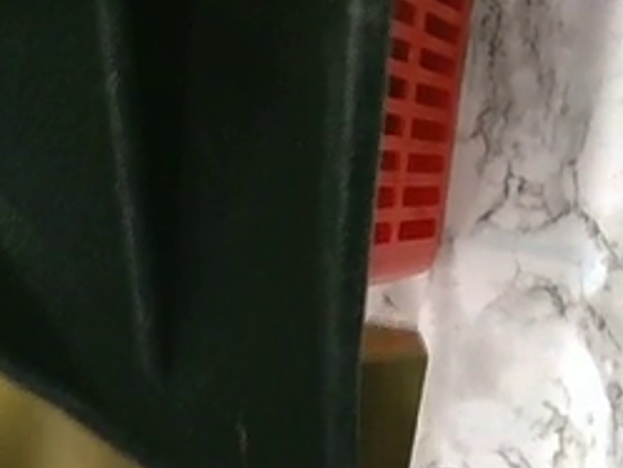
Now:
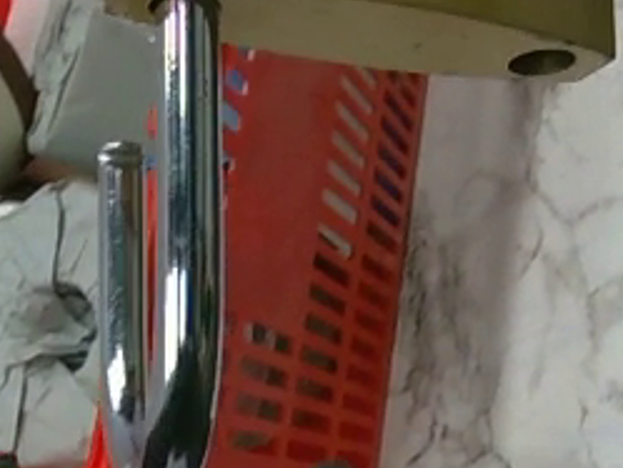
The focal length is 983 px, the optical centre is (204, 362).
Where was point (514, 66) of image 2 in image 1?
moved
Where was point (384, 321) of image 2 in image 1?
[452, 55]
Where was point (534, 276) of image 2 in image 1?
out of view
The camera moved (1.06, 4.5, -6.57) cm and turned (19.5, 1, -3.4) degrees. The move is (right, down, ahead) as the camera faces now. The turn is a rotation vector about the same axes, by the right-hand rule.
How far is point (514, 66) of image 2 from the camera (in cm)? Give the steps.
In image 1: it moved, so can't triangulate
Depth by eye ≈ 13.1 cm
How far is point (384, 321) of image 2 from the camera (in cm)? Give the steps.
In image 1: (452, 55)
Lens distortion: small
With the camera's turn undone = (452, 55) rotated by (-19.5, -1, 3.4) degrees = (431, 413)
Shift in y = 413 - 321 = 92 px
Pixels from centre = 413 - 362 = 51 px
Depth = (focal length · move down - pixels from centre · move ahead) / shift = (983 · 4.5 - 51 · (-6.57)) / 92 = (4423.5 - (-335.07)) / 92 = 4758.57 / 92 = 51.7 cm
